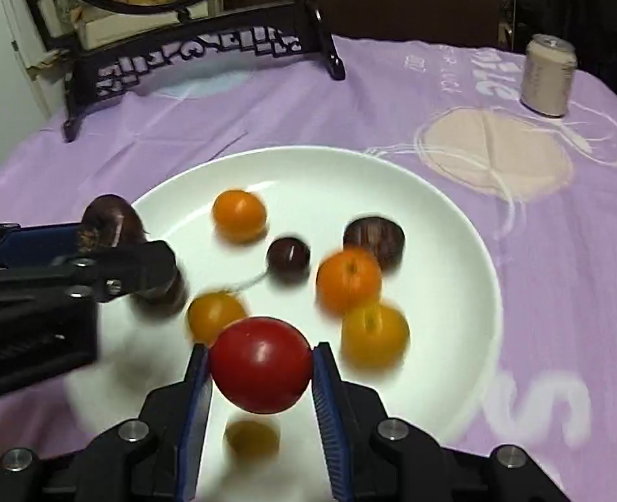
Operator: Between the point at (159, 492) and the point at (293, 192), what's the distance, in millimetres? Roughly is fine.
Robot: about 258 millimeters
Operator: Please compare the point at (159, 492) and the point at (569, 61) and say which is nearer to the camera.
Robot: the point at (159, 492)
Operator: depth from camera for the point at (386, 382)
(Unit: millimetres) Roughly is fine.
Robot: about 200 millimeters
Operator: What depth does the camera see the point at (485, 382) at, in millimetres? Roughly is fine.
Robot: about 167 millimeters
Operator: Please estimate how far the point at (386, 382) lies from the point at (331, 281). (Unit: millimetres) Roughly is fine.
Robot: about 63 millimeters
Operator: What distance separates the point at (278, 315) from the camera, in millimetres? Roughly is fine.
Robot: about 235 millimeters
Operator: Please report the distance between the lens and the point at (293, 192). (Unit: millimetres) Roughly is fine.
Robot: about 300 millimeters
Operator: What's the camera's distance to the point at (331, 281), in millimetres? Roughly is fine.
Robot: about 219 millimeters
